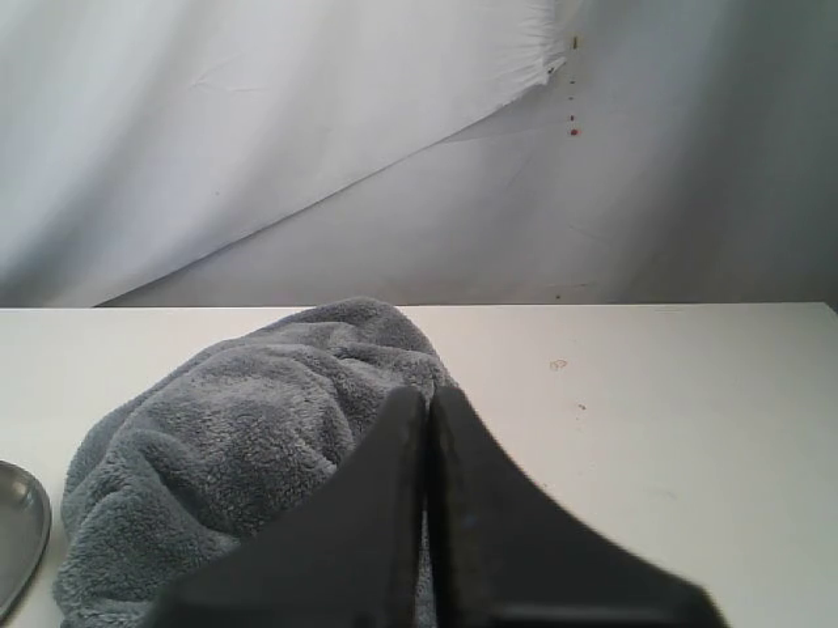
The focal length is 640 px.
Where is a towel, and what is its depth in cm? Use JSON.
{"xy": [181, 474], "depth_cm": 34.4}
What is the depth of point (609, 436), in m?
0.49
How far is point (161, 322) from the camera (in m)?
0.74
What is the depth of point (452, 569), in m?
0.07
